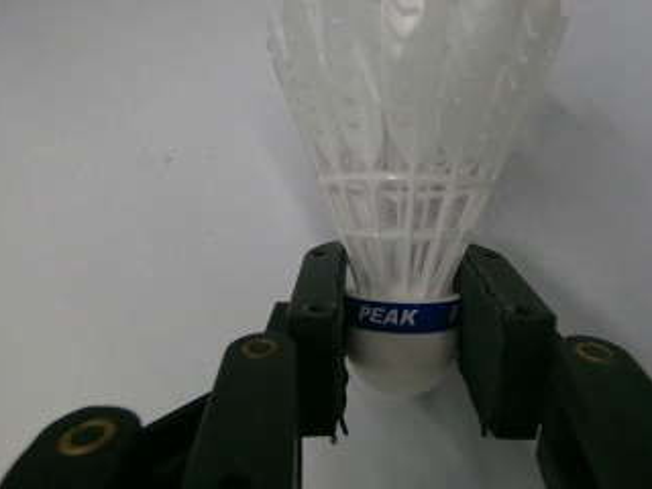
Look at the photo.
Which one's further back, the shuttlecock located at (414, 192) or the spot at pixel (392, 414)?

The spot at pixel (392, 414).

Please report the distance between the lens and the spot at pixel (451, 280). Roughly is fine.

9 cm.

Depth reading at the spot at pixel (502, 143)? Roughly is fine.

8 cm.

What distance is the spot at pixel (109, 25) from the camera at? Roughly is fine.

17 cm.

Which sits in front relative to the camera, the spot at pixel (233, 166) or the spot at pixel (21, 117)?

The spot at pixel (233, 166).

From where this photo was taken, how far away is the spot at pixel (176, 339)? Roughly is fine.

13 cm.

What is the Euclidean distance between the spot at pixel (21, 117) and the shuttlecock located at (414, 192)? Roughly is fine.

16 cm.

